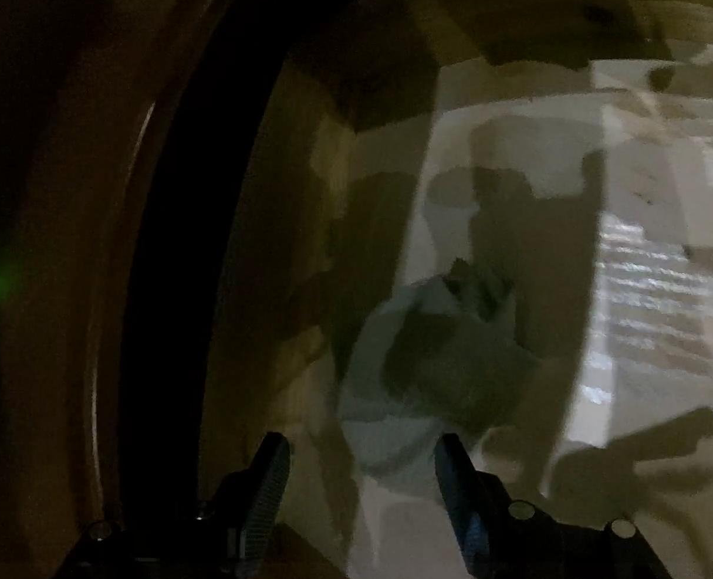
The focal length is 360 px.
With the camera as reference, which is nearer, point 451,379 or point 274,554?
point 451,379

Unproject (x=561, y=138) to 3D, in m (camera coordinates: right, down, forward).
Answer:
(0.080, -0.064, 0.118)

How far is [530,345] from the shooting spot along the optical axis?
0.12 m

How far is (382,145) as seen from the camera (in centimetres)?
19.2

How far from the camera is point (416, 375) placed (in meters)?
0.15

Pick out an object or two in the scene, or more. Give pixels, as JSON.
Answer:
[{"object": "drawer", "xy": [661, 220]}]

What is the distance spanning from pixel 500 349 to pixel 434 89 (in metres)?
0.14

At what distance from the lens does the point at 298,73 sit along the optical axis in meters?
0.19

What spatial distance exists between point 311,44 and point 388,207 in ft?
0.39

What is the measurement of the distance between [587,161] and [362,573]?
0.22 m

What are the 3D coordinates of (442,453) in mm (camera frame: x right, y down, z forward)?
(26, 48, 98)

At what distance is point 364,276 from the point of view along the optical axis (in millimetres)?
184

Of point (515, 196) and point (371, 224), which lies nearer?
point (515, 196)

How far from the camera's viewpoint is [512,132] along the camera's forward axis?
135 mm

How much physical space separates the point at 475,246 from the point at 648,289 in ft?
0.23

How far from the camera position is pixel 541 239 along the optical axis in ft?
0.40

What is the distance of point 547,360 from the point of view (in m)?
0.11

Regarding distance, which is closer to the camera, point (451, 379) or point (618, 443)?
point (618, 443)
